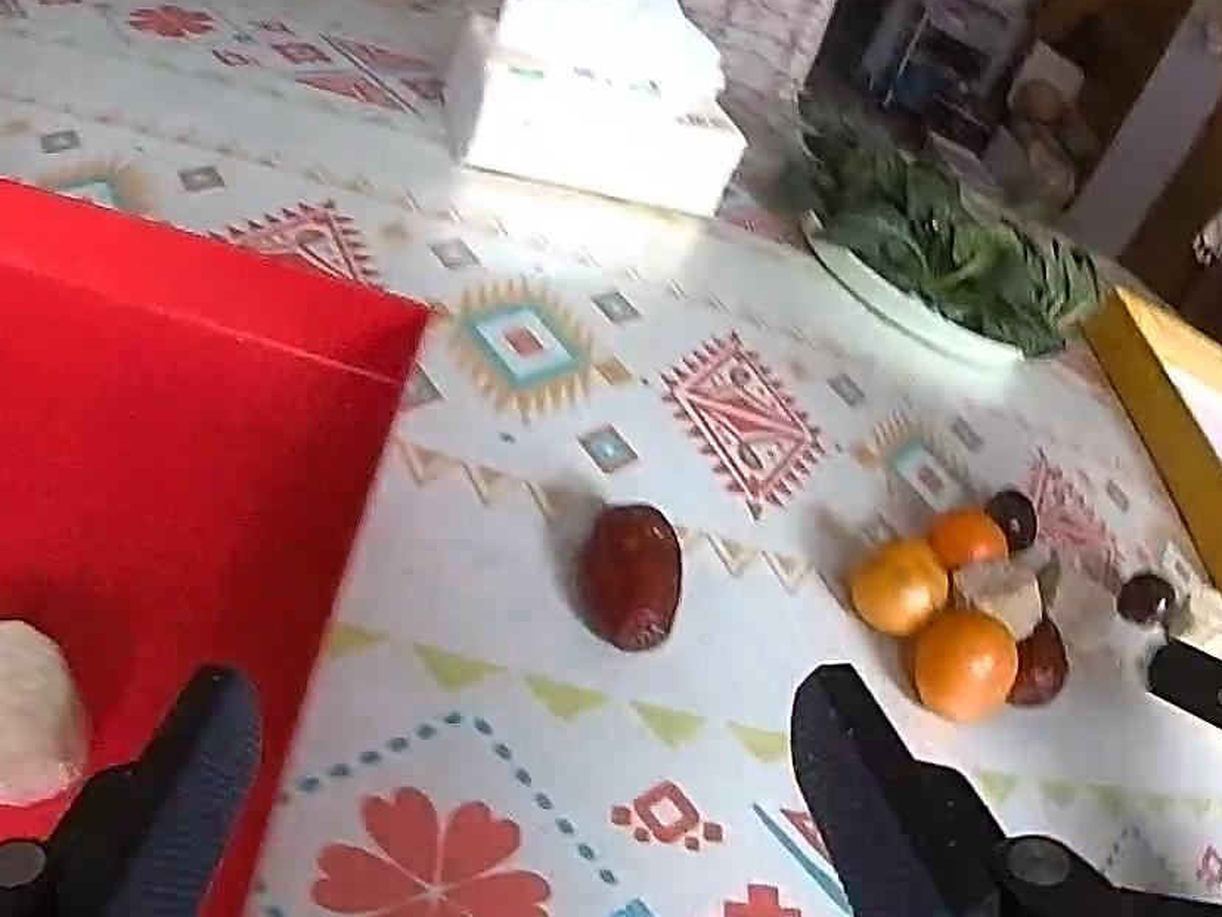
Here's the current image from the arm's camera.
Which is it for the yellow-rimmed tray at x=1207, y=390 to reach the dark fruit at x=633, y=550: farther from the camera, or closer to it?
Closer.
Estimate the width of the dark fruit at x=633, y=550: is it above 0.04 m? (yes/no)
No.
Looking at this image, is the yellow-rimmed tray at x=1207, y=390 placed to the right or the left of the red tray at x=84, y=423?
Right.
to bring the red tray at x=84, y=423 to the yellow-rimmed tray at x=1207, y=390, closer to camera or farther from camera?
Farther.
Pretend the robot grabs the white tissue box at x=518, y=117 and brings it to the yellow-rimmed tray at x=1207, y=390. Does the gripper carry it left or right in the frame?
Right.
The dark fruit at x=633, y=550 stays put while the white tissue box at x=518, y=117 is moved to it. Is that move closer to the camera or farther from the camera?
Closer.
